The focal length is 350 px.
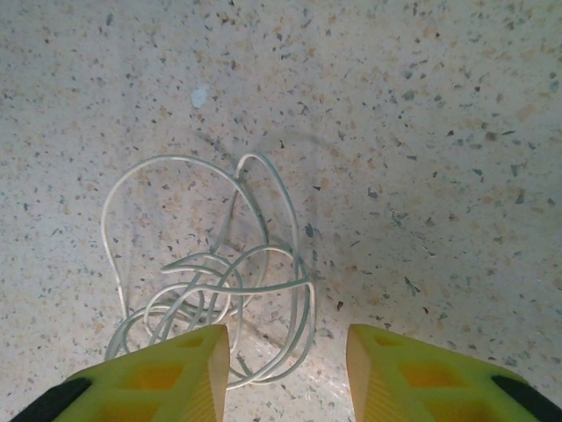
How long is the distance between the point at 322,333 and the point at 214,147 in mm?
85

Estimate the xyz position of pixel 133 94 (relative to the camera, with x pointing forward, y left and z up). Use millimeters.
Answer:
(155, 68, 54)

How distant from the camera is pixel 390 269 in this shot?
0.119 metres

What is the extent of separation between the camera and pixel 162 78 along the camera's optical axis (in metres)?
0.149

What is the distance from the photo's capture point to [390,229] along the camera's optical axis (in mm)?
119

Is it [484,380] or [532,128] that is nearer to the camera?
[484,380]

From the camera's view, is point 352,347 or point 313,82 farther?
point 313,82

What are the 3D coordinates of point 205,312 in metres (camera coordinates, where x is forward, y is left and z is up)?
(0.144, 0.032, -0.041)

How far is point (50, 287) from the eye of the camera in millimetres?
175

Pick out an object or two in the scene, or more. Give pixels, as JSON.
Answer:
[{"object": "cable", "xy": [211, 281]}]

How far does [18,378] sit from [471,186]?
0.237m

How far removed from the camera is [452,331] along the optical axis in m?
0.113

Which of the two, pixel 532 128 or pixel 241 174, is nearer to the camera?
pixel 532 128

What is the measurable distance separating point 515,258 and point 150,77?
157 mm

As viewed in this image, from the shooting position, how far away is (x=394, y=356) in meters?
0.072

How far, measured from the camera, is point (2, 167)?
186mm

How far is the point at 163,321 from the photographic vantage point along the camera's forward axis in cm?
14.7

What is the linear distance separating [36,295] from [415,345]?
189 mm
